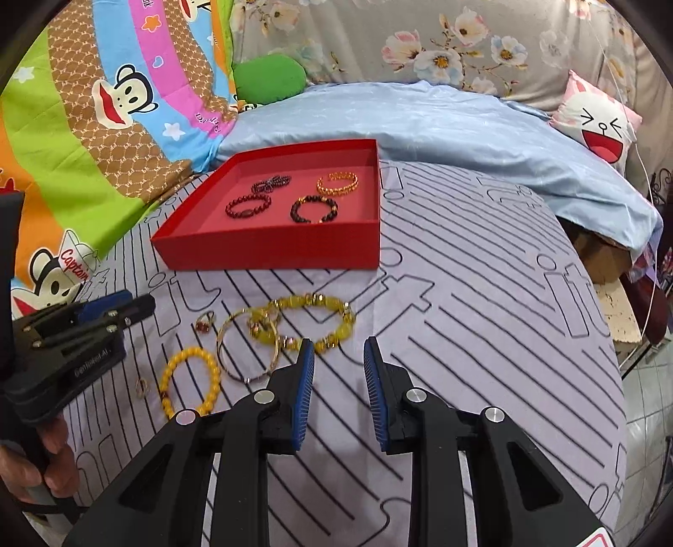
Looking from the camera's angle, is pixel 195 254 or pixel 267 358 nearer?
pixel 267 358

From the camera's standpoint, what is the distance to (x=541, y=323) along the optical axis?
16.7 centimetres

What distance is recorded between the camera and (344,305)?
200 millimetres

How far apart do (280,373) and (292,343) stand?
0.089 meters

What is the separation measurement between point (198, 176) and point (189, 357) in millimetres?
474

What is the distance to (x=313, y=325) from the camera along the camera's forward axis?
0.198 meters

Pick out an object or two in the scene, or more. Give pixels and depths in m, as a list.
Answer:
- red tray (269,250): 0.222 m
- striped sheet (484,294): 0.196 m

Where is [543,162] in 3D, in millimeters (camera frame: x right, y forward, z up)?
(403, 351, 238)

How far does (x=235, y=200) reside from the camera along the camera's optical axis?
0.345 meters

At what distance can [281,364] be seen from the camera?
179 millimetres

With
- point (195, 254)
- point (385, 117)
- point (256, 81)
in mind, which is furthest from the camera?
point (256, 81)

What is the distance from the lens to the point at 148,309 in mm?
162

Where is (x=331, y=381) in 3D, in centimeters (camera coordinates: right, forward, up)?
(-0.4, 16.7, -6.6)

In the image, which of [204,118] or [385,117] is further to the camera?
[204,118]

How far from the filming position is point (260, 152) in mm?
379

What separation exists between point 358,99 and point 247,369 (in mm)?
852

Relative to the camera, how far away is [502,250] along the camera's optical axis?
22.9cm

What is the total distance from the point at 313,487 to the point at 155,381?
0.511 feet
